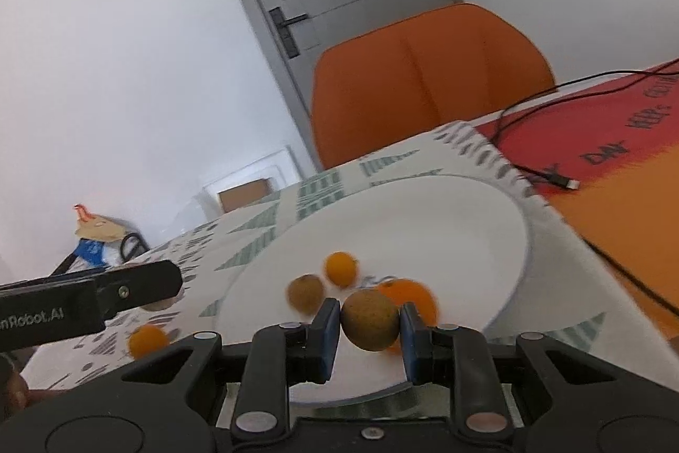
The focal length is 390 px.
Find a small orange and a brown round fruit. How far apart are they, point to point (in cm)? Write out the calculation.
Small orange: at (341, 269), depth ≈ 26.9 cm
Brown round fruit: at (368, 319), depth ≈ 12.5 cm
Offset in the image plane ≈ 2.1 cm
Depth offset = 26.9 - 12.5 = 14.4 cm
Total distance = √(offset in the image plane² + depth offset²) = √(2.1² + 14.4²) = 14.6 cm
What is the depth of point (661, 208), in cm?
22.5
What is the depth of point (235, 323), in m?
0.240
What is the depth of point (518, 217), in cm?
21.3
